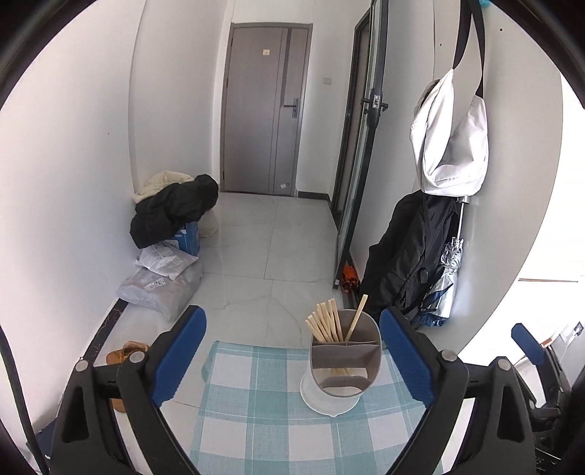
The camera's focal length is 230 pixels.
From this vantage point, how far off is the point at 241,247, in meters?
Somewhere near 1.52 m.
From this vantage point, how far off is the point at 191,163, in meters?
Somewhere near 1.70 m.
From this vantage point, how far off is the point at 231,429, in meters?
Somewhere near 0.28 m.
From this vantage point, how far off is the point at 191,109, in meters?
Somewhere near 1.43 m.
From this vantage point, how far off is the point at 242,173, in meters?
Somewhere near 2.37 m.
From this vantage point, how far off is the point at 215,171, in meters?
Somewhere near 2.30 m.
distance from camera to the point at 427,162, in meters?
Looks like 0.38 m.
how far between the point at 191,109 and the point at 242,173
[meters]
It comes to 1.01 m.
